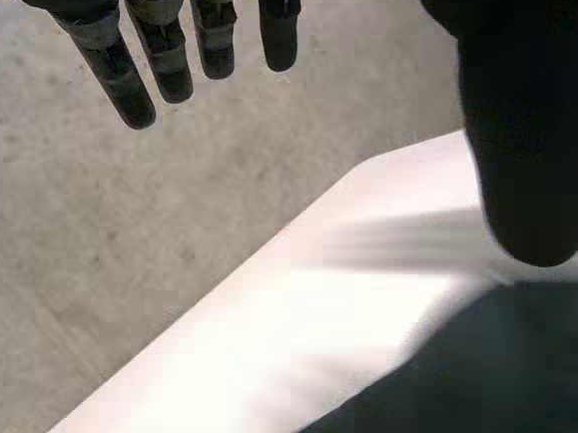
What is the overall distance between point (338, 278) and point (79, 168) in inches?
16.57

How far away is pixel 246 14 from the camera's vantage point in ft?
2.490

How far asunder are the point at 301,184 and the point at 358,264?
38.4 cm

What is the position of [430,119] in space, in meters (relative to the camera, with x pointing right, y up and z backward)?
(0.378, 0.260, -1.037)

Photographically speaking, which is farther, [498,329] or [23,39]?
[23,39]

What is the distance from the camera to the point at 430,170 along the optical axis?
0.583m

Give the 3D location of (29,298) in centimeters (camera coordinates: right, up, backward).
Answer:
(-35.4, -11.3, -53.3)

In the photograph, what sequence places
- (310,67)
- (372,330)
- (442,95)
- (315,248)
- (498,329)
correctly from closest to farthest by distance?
1. (498,329)
2. (372,330)
3. (315,248)
4. (310,67)
5. (442,95)

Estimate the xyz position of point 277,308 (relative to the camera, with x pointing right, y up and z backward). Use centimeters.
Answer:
(-1.4, -10.7, -45.5)

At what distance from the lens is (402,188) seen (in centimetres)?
57.8

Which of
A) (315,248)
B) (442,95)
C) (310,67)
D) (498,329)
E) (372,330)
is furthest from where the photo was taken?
(442,95)

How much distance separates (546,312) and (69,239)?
0.578m

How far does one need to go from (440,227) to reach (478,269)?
9.9cm

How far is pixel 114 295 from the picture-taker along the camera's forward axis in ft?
1.935

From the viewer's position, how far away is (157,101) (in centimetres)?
65.0

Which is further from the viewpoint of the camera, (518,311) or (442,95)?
(442,95)

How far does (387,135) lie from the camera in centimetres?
94.1

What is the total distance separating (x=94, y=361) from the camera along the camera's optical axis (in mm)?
567

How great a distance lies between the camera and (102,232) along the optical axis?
23.21 inches

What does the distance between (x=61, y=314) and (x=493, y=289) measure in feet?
1.798

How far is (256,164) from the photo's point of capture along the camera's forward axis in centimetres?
74.1

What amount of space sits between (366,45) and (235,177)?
49.3 cm

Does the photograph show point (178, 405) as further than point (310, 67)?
No
